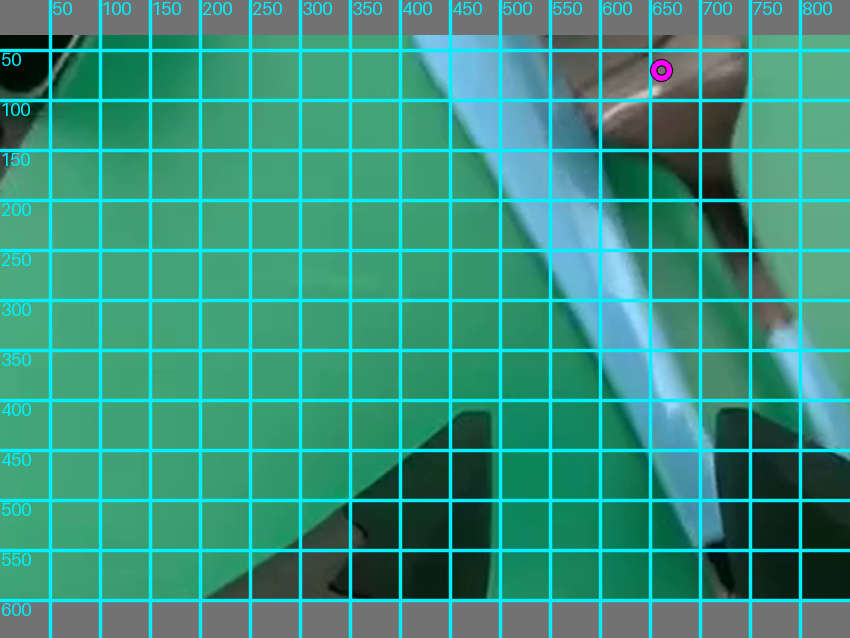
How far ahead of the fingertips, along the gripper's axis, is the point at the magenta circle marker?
About 2.2 cm along the axis.
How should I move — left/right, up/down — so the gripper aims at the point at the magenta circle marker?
I'd say 0.8 cm right and 4.7 cm up.
